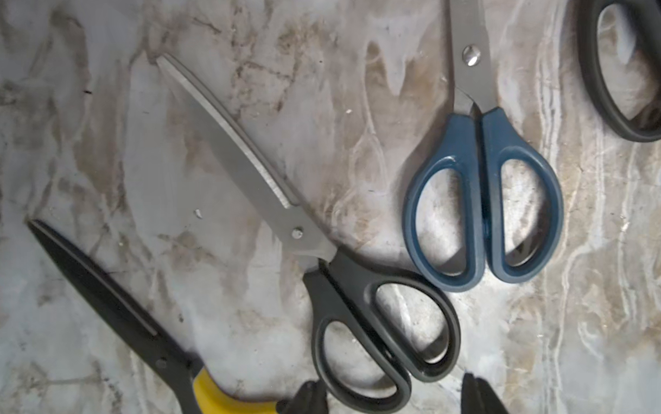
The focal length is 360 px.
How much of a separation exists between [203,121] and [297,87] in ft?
0.125

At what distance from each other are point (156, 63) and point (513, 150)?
140 millimetres

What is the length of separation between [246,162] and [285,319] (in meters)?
0.067

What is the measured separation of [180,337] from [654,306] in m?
0.218

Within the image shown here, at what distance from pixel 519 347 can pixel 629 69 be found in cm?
12.3

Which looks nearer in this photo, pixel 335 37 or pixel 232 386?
pixel 335 37

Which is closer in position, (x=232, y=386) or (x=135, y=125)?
(x=135, y=125)

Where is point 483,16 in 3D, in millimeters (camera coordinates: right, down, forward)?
(58, -68, 128)

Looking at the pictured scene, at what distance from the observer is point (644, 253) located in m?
0.143

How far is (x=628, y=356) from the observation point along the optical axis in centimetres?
15.7

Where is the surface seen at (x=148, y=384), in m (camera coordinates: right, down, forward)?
(-0.080, 0.075, 0.189)

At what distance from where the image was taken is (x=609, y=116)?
125mm

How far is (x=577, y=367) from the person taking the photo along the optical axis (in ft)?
0.530

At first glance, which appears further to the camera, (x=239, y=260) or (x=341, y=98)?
(x=239, y=260)

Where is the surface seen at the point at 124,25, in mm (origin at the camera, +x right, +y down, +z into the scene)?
(-74, -63, 147)

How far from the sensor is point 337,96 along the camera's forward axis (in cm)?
14.3

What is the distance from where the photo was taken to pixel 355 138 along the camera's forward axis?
0.481 feet

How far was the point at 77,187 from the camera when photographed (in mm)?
167

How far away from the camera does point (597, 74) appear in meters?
0.121

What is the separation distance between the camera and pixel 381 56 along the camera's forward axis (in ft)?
0.449

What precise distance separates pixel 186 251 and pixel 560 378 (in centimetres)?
18.1
